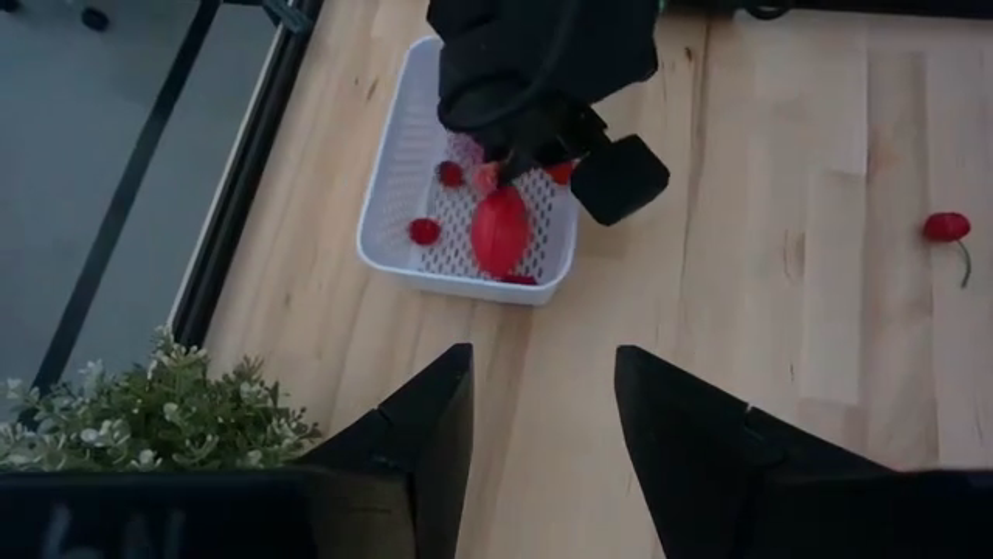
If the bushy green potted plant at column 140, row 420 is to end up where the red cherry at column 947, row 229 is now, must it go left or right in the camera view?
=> right
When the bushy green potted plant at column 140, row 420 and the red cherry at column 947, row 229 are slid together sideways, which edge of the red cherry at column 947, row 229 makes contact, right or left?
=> left
